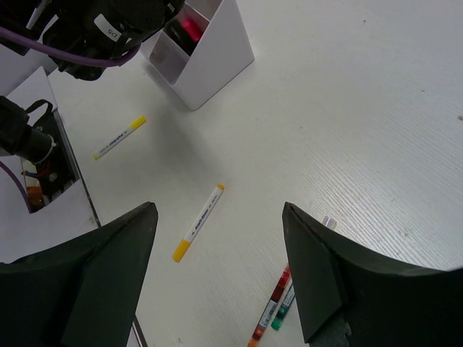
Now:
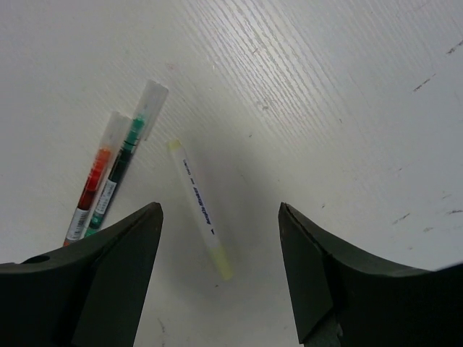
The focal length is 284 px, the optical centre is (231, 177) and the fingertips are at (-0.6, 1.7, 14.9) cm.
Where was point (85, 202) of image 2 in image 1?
[276, 296]
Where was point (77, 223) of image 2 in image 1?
[269, 312]
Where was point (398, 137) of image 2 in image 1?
out of view
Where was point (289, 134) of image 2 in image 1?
[429, 252]
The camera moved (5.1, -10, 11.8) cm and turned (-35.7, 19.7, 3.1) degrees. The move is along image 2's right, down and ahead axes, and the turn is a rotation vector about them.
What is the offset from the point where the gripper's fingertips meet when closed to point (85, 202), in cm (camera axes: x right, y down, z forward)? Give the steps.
In image 1: (276, 296)
Lens distortion: small
Corrected for the turn = (276, 296) rotated by (35.7, -19.7, -3.1) degrees = (176, 110)
Shift in y = 110 - 202 = -92 px
Pixels from centre = 110 - 177 = -67 px
Depth = (focal length × move down - pixels from centre × move ahead) / shift = (284 × (-10) - (-67) × 11.8) / (-92) = (-2840 - (-790.6)) / (-92) = -2049.4 / (-92) = 22.3 cm
Right of the camera = (x - centre x) × depth / focal length = (85 - 231) × 22.3 / 284 = -11.5 cm
Down from the camera = (y - centre y) × depth / focal length = (202 - 177) × 22.3 / 284 = 2.0 cm
Offset = (right, down, depth) - fingertips = (-11.5, 2.0, 22.3) - (-0.6, 1.7, 14.9) = (-10.9, 0.3, 7.4) cm
Between the fingers? no
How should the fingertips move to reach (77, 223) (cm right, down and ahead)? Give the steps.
In image 1: (269, 312)
Lens distortion: small
Corrected for the turn = (269, 312) rotated by (35.7, -19.7, -3.1) degrees = (170, 125)
Shift in y = 125 - 223 = -98 px
Pixels from centre = 125 - 177 = -52 px
Depth = (focal length × move down - pixels from centre × move ahead) / shift = (284 × (-10) - (-52) × 11.8) / (-98) = (-2840 - (-613.6)) / (-98) = -2226.4 / (-98) = 22.7 cm
Right of the camera = (x - centre x) × depth / focal length = (77 - 231) × 22.7 / 284 = -12.3 cm
Down from the camera = (y - centre y) × depth / focal length = (223 - 177) × 22.7 / 284 = 3.7 cm
Offset = (right, down, depth) - fingertips = (-12.3, 3.7, 22.7) - (-0.6, 1.7, 14.9) = (-11.7, 2.0, 7.8) cm
Between the fingers? no
